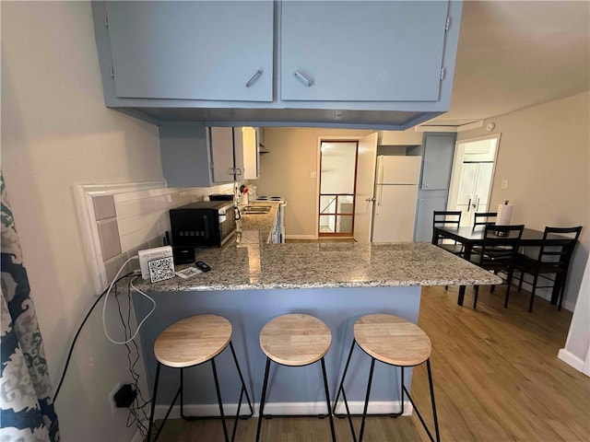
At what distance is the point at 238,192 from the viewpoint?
3.57m

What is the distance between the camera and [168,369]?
4.52ft

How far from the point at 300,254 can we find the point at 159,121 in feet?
3.75

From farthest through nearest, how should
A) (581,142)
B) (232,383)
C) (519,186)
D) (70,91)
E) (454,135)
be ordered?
(454,135) → (519,186) → (581,142) → (232,383) → (70,91)

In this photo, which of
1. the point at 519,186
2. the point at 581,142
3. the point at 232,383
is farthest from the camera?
the point at 519,186

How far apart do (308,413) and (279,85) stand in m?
1.85

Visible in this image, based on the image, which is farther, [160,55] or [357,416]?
[357,416]

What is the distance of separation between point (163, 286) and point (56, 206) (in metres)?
0.47

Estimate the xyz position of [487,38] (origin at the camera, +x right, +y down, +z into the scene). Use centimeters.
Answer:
(120, -115, 147)

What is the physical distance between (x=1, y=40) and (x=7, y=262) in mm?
629

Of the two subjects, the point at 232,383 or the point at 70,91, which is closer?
the point at 70,91

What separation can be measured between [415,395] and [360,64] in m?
2.03

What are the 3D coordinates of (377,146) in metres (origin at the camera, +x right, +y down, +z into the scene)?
(1.56, -1.40, 4.45)

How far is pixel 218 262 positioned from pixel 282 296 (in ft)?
1.32

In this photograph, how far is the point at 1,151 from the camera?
66cm

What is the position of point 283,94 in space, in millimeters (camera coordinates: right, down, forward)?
(-52, -569, 1057)

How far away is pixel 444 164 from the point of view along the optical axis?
14.5 feet

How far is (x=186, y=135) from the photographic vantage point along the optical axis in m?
1.44

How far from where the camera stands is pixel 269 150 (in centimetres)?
481

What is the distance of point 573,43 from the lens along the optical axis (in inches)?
60.7

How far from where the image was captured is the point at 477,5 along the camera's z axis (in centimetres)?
117

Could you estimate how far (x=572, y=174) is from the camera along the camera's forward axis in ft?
8.39

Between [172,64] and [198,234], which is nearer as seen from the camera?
[172,64]
